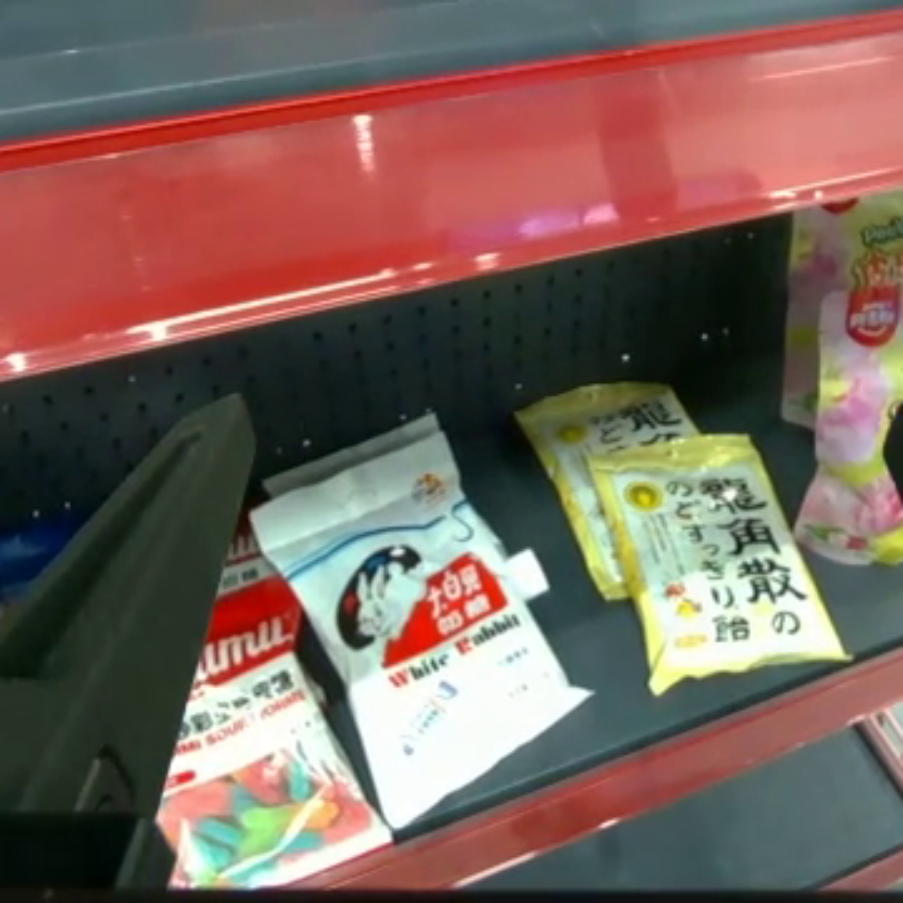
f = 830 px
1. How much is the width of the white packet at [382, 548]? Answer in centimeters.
12.6
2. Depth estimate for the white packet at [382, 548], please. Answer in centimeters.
52.3
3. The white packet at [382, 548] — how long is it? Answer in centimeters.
20.3
